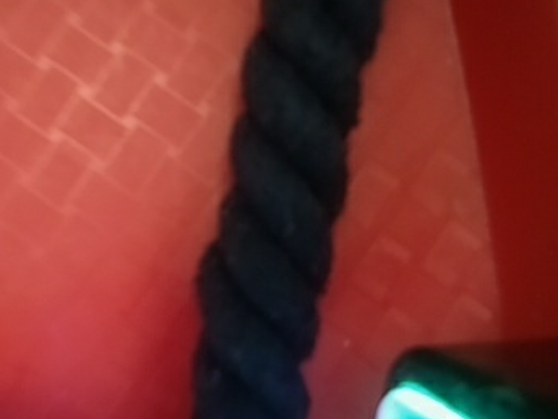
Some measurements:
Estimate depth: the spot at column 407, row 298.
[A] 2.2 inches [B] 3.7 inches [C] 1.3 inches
[B]

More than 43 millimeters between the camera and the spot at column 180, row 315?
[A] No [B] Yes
[B]

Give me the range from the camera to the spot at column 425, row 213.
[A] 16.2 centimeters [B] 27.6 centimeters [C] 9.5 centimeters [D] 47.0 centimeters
[C]

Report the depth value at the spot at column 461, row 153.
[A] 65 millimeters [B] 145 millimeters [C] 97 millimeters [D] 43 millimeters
[C]

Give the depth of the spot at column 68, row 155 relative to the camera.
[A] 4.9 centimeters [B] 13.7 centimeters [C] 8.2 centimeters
[C]

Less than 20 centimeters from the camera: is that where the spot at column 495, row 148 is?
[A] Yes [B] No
[A]

